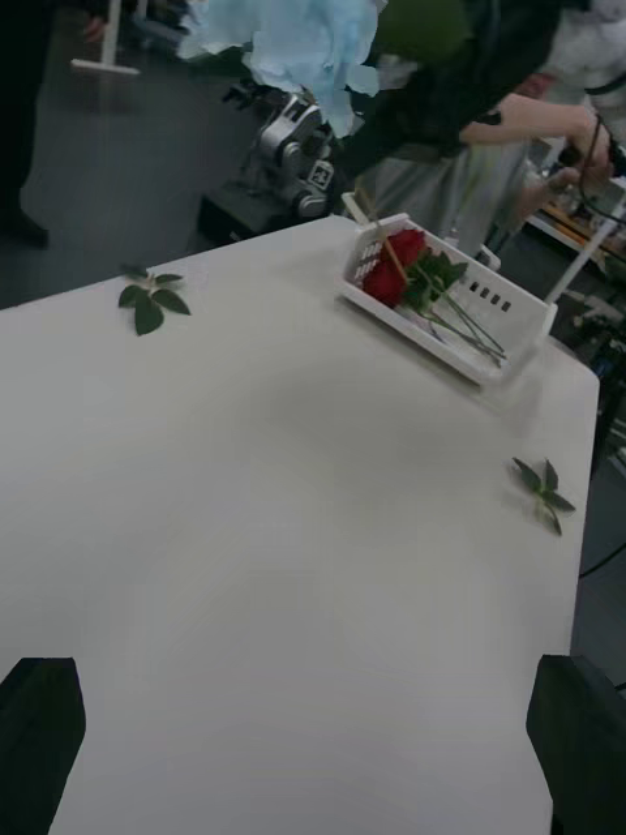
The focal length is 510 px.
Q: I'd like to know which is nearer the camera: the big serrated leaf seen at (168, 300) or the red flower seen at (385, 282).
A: The big serrated leaf
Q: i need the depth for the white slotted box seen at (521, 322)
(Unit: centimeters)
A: 102 cm
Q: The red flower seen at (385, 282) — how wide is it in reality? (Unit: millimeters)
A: 70 mm
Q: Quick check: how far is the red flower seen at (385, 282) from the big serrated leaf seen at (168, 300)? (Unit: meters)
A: 0.39 m
